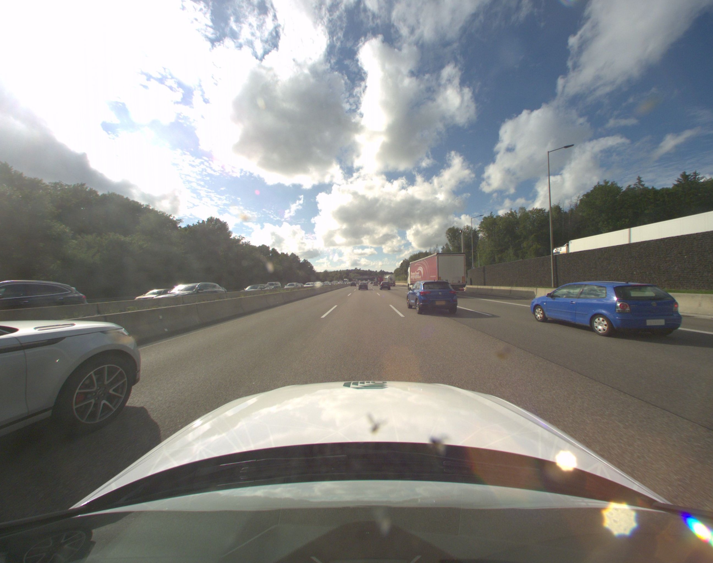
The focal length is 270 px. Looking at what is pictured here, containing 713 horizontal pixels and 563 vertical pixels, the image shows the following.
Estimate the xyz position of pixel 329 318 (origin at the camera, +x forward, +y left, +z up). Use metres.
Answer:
(11.07, 1.34, -1.59)

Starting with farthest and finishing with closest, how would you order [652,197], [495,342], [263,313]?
[652,197]
[263,313]
[495,342]

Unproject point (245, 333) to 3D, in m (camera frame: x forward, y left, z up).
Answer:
(8.12, 3.53, -1.60)

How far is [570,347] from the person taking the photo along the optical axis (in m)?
5.85

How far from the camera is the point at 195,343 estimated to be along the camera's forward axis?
6.83 meters

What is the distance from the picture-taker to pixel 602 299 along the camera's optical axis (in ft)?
23.2

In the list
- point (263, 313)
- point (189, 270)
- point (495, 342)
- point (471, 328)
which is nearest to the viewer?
point (495, 342)

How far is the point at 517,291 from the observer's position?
22738 mm

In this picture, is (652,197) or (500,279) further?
(652,197)

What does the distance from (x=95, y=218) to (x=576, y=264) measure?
288 feet

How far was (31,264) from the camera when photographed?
27715 millimetres

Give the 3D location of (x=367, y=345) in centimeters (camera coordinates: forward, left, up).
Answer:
(641, -14, -156)

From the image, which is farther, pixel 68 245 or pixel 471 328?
pixel 68 245

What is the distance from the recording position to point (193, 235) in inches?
2301

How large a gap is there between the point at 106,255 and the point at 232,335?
136 ft

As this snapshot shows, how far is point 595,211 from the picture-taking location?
68.4 metres

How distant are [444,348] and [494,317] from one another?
599 centimetres

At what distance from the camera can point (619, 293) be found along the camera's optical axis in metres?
6.89

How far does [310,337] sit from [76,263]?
40.5m

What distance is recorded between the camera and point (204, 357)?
217 inches

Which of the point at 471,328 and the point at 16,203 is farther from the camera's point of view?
the point at 16,203

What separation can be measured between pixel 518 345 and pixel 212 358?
6.66 metres

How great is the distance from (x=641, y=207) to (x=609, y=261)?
265 feet
